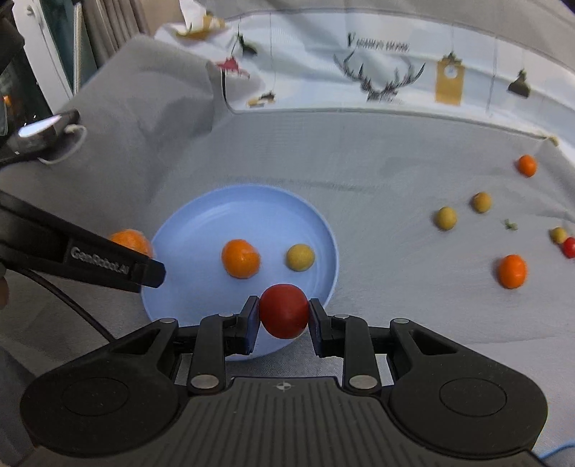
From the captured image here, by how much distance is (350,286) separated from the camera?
10.03 inches

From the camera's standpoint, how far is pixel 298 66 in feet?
1.590

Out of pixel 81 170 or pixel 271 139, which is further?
pixel 271 139

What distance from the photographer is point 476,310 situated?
0.218m

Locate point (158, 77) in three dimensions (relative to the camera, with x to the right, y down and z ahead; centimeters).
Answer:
(-19.4, -25.0, 32.5)

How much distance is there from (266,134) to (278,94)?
0.557 ft

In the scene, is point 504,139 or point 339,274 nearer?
point 339,274

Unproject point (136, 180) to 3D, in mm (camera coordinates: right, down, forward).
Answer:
(-191, -77, 303)

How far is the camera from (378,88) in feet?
1.559

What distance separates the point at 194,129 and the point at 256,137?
10.4 cm

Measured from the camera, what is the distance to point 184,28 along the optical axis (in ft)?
1.121

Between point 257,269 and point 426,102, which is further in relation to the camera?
point 426,102

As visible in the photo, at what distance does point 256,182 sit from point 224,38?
13.64 inches

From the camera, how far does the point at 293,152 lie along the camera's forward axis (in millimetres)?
381

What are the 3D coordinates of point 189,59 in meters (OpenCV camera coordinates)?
(-0.152, -0.287, 0.337)

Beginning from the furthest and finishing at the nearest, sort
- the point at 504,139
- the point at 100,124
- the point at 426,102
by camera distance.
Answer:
the point at 426,102 > the point at 504,139 > the point at 100,124

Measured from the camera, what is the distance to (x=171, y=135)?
1.169ft

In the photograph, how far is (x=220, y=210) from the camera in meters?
0.310

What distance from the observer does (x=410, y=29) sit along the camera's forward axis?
36.0 cm

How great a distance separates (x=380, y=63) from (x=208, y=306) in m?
0.533

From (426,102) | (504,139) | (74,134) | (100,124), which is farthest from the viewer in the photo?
(426,102)

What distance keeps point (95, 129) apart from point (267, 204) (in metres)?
0.244

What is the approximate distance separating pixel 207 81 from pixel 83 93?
0.202 m
